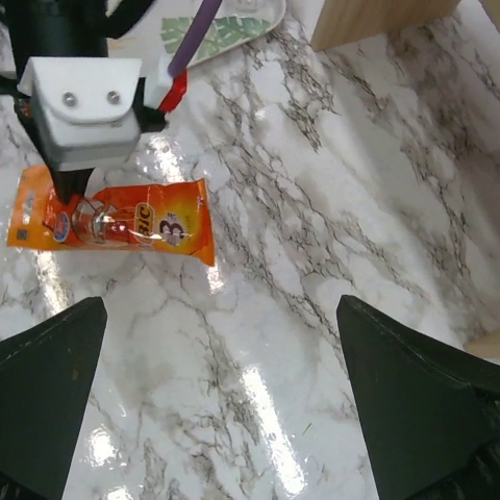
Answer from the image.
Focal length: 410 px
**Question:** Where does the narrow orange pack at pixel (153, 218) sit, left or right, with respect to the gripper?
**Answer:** Left.

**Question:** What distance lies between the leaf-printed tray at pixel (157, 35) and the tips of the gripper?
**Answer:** Approximately 42.9 cm.

